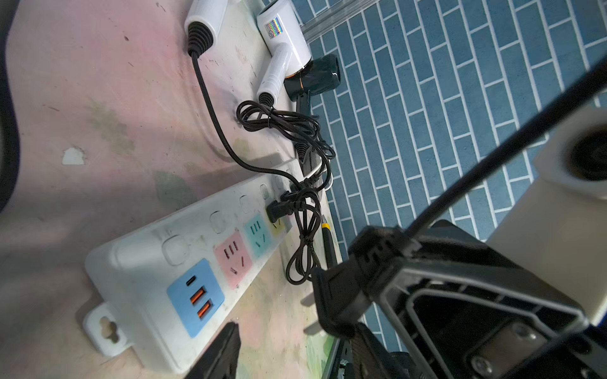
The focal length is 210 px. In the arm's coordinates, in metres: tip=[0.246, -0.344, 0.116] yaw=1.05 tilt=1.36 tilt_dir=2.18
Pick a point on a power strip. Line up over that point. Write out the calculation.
Power strip: at (171, 275)
Where the gripper would land: (186, 332)
Gap right in the image: about -0.020 m
Gap up in the image: about 0.024 m
Image right, in the arm's axes = (cos(yaw), sin(yaw)) = (cos(1.05), sin(1.05)) = (0.498, 0.867)
Image up, in the arm's axes = (-sin(yaw), cos(yaw)) = (-0.867, 0.498)
Move = gap right * image right + gap up * image up = -0.020 * (0.498, 0.867) + 0.024 * (-0.867, 0.498) = (-0.031, -0.005) m
Goal = tip + move = (0.246, -0.344) + (-0.031, -0.005) = (0.215, -0.349) m
Length of the move = sqrt((-0.031)^2 + (-0.005)^2) = 0.031 m
Lined up before the move (within 0.02 m)? 0.031 >= 0.02, so no
